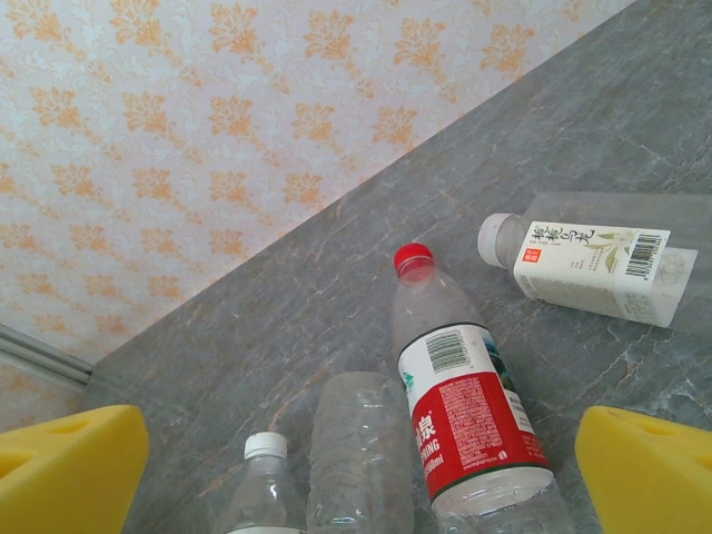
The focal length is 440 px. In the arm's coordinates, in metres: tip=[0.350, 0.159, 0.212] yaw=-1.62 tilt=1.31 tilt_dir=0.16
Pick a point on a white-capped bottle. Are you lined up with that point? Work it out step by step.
White-capped bottle: pixel (268, 505)
Where the gripper would land if lowered vertically: below the picture
Offset right in the picture ≈ -0.187 m
Offset up in the picture ≈ 0.049 m
Picture right, in the arm's axes = (cos(yaw), sin(yaw)) = (cos(-1.62), sin(-1.62)) = (-0.049, -0.999)
Picture up, in the arm's axes = (-sin(yaw), cos(yaw)) = (0.999, -0.049)
Move = offset right * picture right + offset up * picture up = -0.187 * (-0.049, -0.999) + 0.049 * (0.999, -0.049) = (0.058, 0.184) m
Target = tip + move = (0.350, 0.159) + (0.058, 0.184) = (0.408, 0.343) m
Distance to move = sqrt(0.058^2 + 0.184^2) = 0.193 m
Lined up (within 0.02 m)? 0.193 >= 0.02, so no
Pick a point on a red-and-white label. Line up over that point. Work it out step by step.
Red-and-white label: pixel (473, 428)
Where the gripper would land if lowered vertically: below the picture
Offset right in the picture ≈ -0.033 m
Offset up in the picture ≈ 0.056 m
Picture right, in the arm's axes = (cos(yaw), sin(yaw)) = (cos(-1.62), sin(-1.62)) = (-0.049, -0.999)
Picture up, in the arm's axes = (-sin(yaw), cos(yaw)) = (0.999, -0.049)
Move = offset right * picture right + offset up * picture up = -0.033 * (-0.049, -0.999) + 0.056 * (0.999, -0.049) = (0.058, 0.030) m
Target = tip + move = (0.350, 0.159) + (0.058, 0.030) = (0.408, 0.189) m
Distance to move = sqrt(0.058^2 + 0.030^2) = 0.065 m
Lined up before moving (within 0.02 m)? 0.065 >= 0.02, so no
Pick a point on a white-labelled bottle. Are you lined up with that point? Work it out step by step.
White-labelled bottle: pixel (616, 255)
Where the gripper would land if lowered vertically: below the picture
Offset right in the picture ≈ 0.066 m
Offset up in the picture ≈ 0.130 m
Picture right, in the arm's axes = (cos(yaw), sin(yaw)) = (cos(-1.62), sin(-1.62)) = (-0.049, -0.999)
Picture up, in the arm's axes = (-sin(yaw), cos(yaw)) = (0.999, -0.049)
Move = offset right * picture right + offset up * picture up = 0.066 * (-0.049, -0.999) + 0.130 * (0.999, -0.049) = (0.127, -0.072) m
Target = tip + move = (0.350, 0.159) + (0.127, -0.072) = (0.477, 0.087) m
Distance to move = sqrt(0.127^2 + (-0.072)^2) = 0.146 m
Lined up (within 0.02 m)? 0.146 >= 0.02, so no
